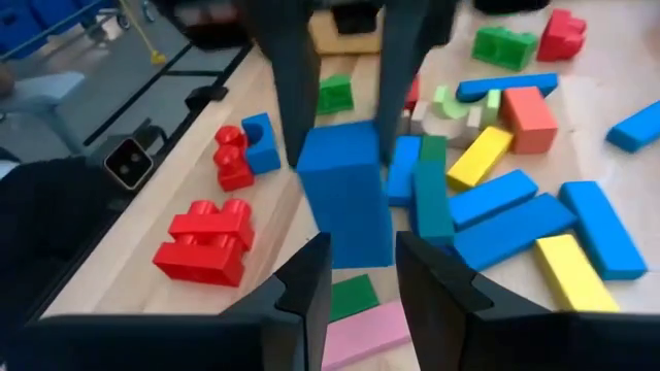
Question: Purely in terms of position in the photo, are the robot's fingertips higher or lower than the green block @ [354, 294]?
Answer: In the photo, the robot's fingertips appear higher than the green block @ [354, 294].

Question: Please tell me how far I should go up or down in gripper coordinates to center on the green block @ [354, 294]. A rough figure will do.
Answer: Move the gripper 10cm down.

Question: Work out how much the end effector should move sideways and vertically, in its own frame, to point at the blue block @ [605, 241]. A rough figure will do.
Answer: You'd move 18cm right and 6cm down.

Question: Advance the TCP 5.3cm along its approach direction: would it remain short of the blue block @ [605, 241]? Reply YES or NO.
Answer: YES.

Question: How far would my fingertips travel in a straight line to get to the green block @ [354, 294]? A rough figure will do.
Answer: It measures 14cm.

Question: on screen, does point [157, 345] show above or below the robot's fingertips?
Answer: Point [157, 345] appears below the robot's fingertips in the 2D image.

